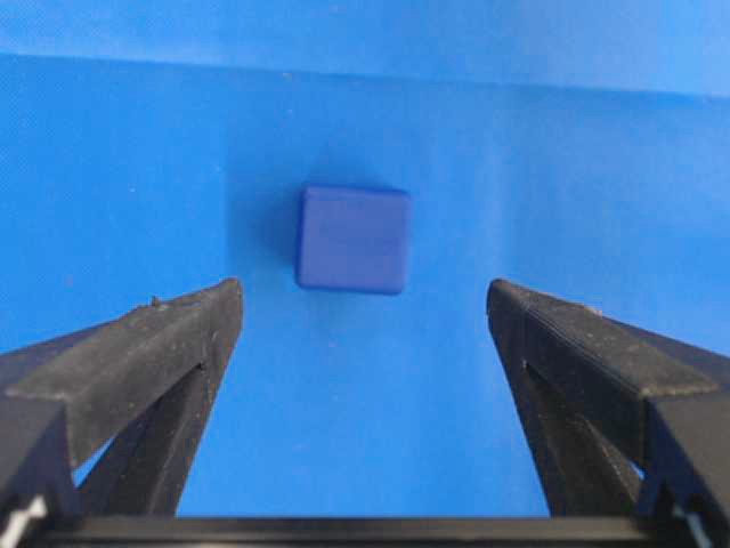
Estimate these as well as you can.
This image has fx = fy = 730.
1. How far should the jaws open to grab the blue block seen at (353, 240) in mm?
Approx. 40 mm.
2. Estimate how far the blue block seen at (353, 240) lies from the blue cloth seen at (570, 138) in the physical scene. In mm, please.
Approx. 109 mm.
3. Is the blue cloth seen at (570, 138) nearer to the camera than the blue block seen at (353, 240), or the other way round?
The blue block.
